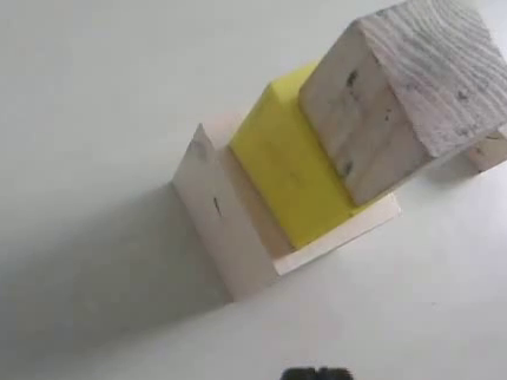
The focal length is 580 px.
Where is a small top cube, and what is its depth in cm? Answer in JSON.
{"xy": [414, 85], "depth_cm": 17.6}
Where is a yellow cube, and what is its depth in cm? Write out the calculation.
Position in the image: (275, 144)
Edges: (265, 88), (330, 230)
Apparent size = sqrt((330 - 265)^2 + (230 - 88)^2) = 156 px
Real size ≈ 6.0 cm
Depth = focal length * real size / apparent size = 580 * 6.0 / 156 = 22.3 cm
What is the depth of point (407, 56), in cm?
17.8
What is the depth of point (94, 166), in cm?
32.3
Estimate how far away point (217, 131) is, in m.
0.270
